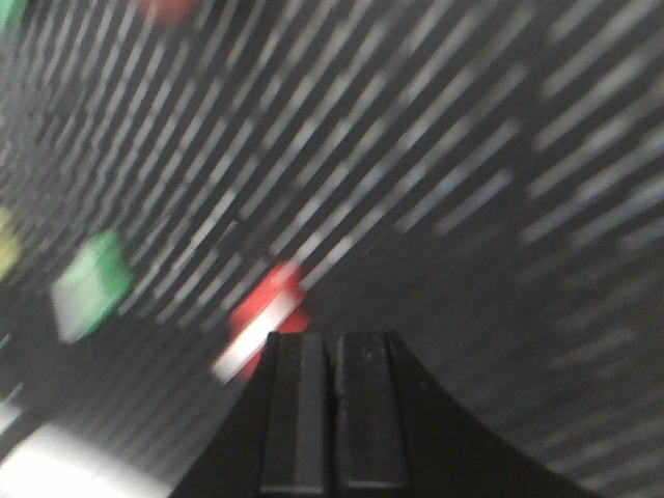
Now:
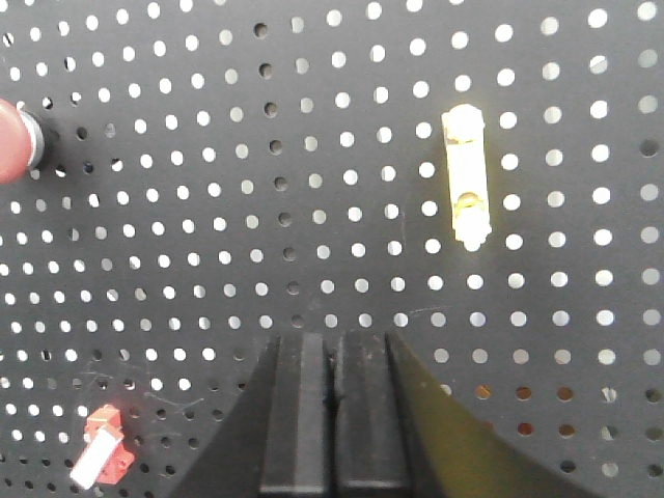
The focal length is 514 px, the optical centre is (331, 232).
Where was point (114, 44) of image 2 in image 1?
out of view
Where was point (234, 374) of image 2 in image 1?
[396, 282]
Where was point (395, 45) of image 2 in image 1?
out of view
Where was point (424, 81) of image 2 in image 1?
out of view
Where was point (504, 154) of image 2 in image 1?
out of view
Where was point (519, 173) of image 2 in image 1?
out of view
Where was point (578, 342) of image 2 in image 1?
out of view
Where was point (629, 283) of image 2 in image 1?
out of view
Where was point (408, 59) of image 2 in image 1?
out of view
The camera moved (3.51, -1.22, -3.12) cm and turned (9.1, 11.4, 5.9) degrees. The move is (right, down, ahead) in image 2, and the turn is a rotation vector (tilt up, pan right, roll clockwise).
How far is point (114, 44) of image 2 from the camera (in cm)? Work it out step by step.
Match in image 1: out of view, so can't triangulate
Depth by eye ≈ 24.2 cm
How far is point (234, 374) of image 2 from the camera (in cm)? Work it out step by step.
Match in image 1: (396, 282)
Lens distortion: small
Without the rotation = (396, 282) rotated by (-9.1, -11.4, -5.9) degrees = (303, 364)
Shift in x = 303 - 234 = 69 px
Pixels from centre = 303 - 331 = -28 px
Depth = (focal length * move right - pixels from centre * move ahead) / shift = (514 * 3.51 - (-28) * (-3.12)) / 69 = (1804.14 - 87.36) / 69 = 1716.78 / 69 = 24.9 cm
